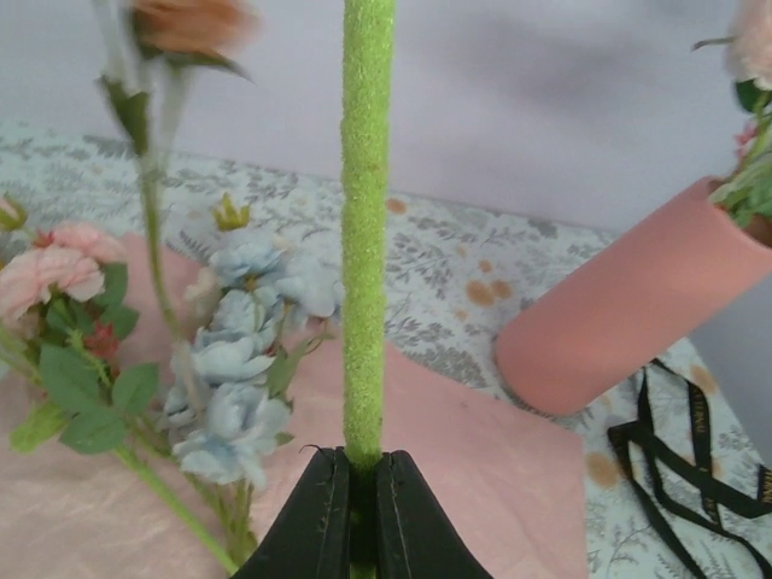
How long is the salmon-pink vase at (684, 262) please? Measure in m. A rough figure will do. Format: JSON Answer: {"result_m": 0.26}
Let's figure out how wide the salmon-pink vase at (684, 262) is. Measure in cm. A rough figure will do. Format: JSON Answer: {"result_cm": 10}
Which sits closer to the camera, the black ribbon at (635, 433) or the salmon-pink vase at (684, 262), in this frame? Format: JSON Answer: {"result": "salmon-pink vase"}
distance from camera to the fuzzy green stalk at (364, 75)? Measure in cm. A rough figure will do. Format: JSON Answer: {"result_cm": 7}
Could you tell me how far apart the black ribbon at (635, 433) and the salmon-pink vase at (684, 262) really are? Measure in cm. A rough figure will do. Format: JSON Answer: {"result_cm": 27}
